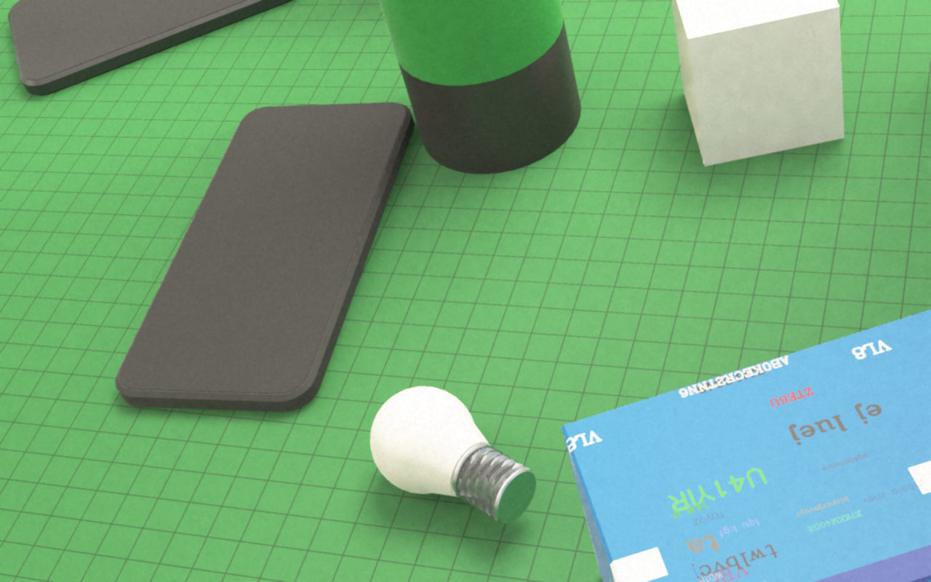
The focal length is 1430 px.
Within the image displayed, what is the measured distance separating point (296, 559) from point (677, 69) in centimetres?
23.4

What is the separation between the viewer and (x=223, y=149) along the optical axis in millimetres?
551

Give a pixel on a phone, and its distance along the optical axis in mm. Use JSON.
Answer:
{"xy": [269, 261], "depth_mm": 486}

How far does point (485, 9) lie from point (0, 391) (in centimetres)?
20.7

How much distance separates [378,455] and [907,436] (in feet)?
0.490

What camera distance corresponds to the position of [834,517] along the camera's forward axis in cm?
30.2

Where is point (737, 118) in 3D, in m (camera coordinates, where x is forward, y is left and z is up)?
(0.471, -0.090, 0.057)

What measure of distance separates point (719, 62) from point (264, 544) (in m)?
0.206

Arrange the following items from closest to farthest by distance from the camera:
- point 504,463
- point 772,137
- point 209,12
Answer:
point 504,463 < point 772,137 < point 209,12

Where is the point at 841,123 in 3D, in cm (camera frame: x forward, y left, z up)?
(47.5, -12.5, 5.6)

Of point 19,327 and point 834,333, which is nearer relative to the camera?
point 834,333

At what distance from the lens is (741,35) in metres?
0.448

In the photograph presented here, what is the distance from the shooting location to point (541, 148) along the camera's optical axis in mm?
502

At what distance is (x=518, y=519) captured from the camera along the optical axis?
39.9cm

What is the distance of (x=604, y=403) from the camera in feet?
1.383

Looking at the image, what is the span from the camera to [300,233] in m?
0.493

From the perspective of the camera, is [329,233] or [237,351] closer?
[237,351]

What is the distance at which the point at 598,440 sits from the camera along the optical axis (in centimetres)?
33.0

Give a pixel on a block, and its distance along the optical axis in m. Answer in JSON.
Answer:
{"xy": [760, 74], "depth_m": 0.459}
